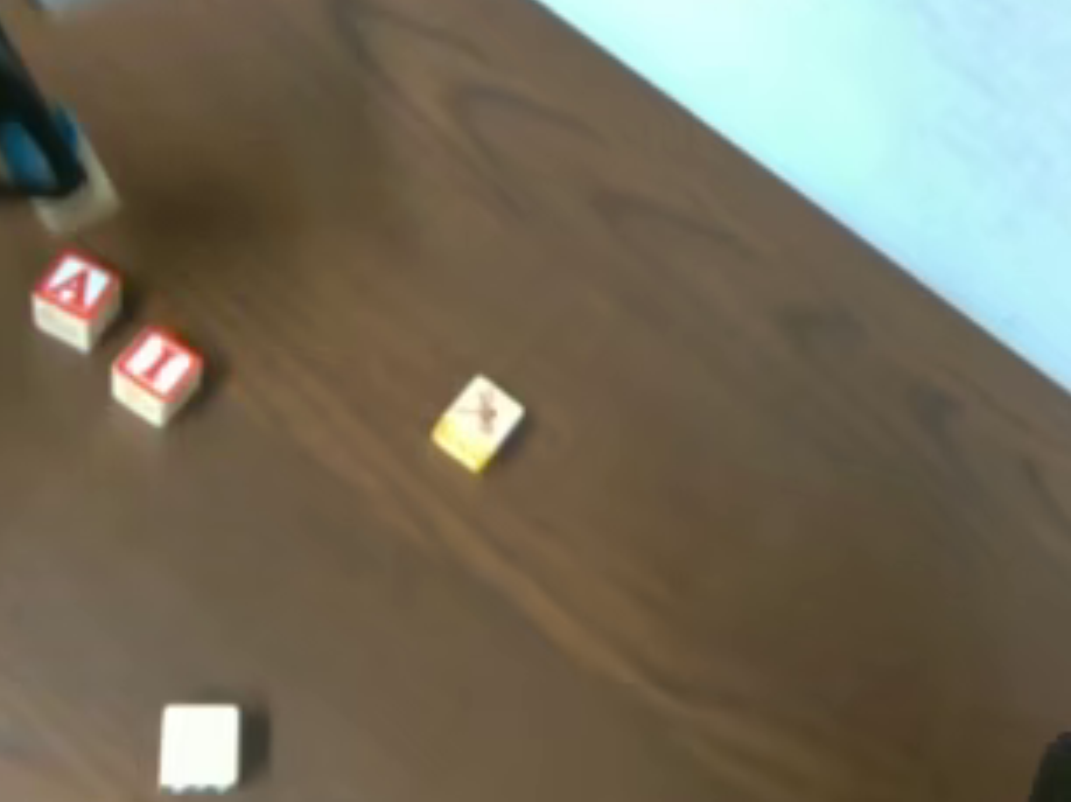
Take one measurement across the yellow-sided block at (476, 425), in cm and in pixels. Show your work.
Real size ≈ 4.2 cm
Opposite edges: (453, 457), (503, 390)
Size in the image = √((503 - 453)² + (457 - 390)²) = 84 px
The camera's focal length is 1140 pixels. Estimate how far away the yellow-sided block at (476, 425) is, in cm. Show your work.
Depth = focal length · real size / size in the image = 1140 · 4.2 / 84 = 57.0 cm
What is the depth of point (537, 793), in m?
0.517
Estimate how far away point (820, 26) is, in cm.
66.2
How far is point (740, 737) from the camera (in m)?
0.556
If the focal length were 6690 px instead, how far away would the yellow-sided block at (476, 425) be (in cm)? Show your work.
Depth = focal length · real size / size in the image = 6690 · 4.2 / 84 = 334.5 cm
